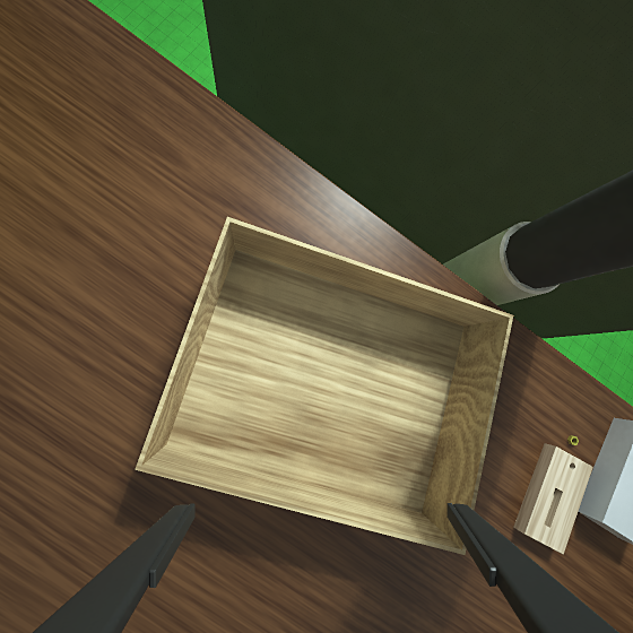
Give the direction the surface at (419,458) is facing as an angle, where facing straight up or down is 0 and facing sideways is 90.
0°
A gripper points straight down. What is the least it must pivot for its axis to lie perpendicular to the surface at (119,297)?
0°
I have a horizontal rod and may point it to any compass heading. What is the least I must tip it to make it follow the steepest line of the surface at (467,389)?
90°
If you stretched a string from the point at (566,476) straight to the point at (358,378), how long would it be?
10 inches
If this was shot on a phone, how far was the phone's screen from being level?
12°
